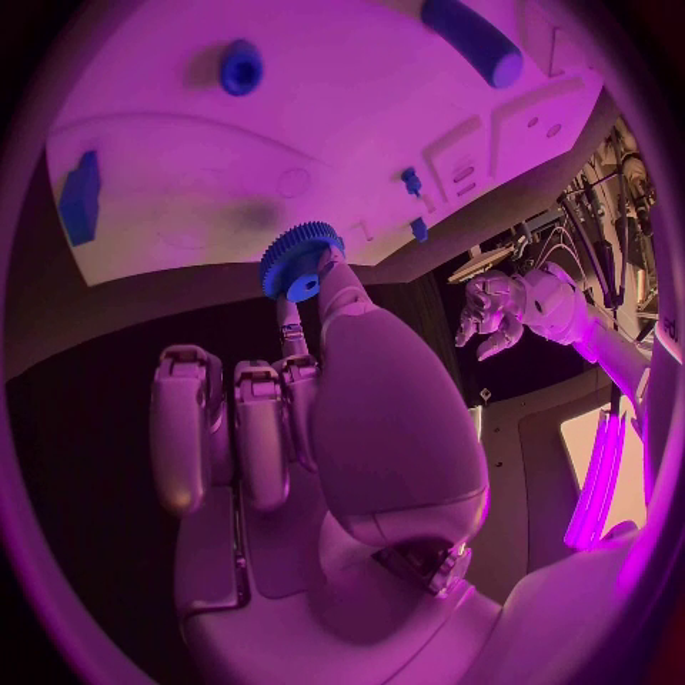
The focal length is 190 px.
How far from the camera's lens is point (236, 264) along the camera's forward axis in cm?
17.1

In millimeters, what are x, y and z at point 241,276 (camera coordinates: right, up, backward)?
(-108, 60, -198)

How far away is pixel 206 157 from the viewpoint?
0.067m

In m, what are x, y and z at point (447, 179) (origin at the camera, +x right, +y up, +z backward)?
(0.110, 0.130, -0.147)

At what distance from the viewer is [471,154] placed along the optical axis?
11.5cm

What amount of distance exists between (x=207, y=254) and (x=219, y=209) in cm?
4.7

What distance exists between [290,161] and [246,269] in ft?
0.386

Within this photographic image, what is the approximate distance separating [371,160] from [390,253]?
0.224 meters

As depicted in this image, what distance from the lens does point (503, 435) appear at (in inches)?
70.27

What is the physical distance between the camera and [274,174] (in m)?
0.100

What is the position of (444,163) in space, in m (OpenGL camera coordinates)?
(0.093, 0.124, -0.124)

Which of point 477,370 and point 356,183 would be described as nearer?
point 356,183

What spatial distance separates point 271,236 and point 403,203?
0.472ft

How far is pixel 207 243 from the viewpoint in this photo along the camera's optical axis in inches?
4.86

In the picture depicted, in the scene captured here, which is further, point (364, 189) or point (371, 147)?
point (364, 189)

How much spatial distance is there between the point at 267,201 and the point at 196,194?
5.1 centimetres

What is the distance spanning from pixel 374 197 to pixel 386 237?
0.103 metres

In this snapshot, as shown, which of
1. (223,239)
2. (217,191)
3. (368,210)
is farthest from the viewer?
(368,210)

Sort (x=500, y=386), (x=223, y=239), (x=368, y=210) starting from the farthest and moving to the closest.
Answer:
(x=500, y=386) → (x=368, y=210) → (x=223, y=239)

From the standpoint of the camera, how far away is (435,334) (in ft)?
6.416

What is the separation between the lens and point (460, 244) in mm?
465

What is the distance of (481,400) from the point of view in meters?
2.514

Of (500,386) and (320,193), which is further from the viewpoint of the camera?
(500,386)
